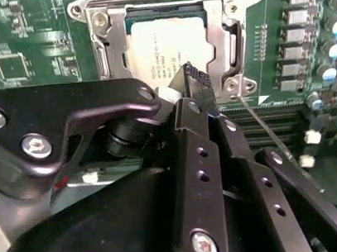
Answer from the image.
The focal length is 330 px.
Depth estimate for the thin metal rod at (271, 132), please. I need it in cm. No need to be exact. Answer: 21 cm
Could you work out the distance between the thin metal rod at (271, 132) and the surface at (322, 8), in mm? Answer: 80 mm
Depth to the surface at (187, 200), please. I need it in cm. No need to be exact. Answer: 7 cm
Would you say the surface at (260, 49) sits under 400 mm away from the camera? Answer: yes
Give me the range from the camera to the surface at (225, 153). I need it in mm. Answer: 111 mm
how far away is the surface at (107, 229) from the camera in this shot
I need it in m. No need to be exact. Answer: 0.07 m
